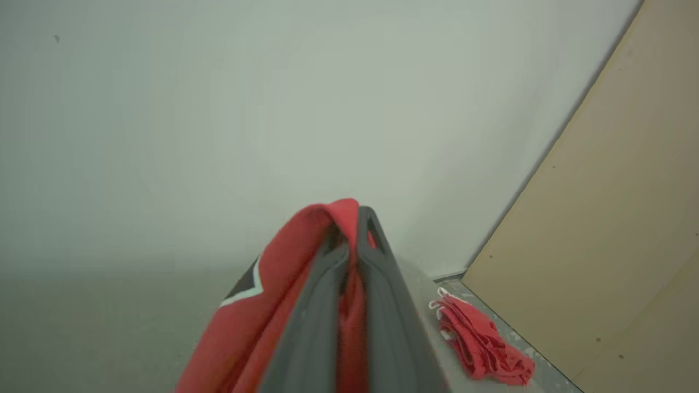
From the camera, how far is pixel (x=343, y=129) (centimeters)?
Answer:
53.9 centimeters
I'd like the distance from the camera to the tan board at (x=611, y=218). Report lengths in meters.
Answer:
0.865 meters
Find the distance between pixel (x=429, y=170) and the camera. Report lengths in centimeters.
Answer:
76.8 centimeters
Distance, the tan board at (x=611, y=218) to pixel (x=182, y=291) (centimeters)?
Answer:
124.1 centimeters
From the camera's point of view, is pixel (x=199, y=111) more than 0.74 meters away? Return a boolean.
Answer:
false
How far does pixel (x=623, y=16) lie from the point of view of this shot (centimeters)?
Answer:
82.5 centimeters
